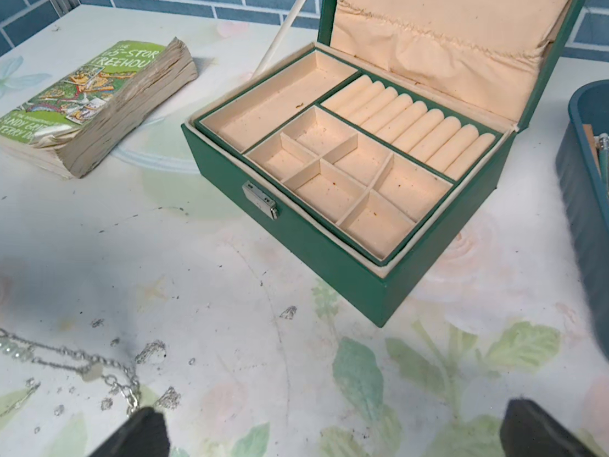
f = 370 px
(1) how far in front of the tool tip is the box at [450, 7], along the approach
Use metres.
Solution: About 0.30 m, forward only.
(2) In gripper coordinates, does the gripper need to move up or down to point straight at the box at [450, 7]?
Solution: Move up.
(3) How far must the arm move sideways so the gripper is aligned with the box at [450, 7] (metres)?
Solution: Looks like 0.11 m to the right.
